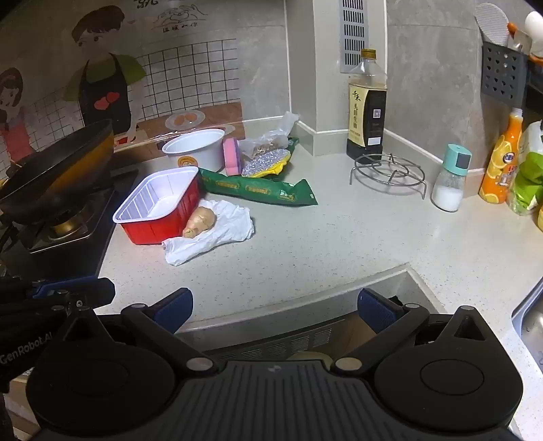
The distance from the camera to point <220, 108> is 0.664 m.
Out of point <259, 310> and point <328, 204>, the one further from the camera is point <328, 204>.
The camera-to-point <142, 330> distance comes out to 0.067 m.
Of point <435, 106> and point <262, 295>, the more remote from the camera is point <435, 106>.
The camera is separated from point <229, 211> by 0.407 m.
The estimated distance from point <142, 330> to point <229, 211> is 0.347 m.
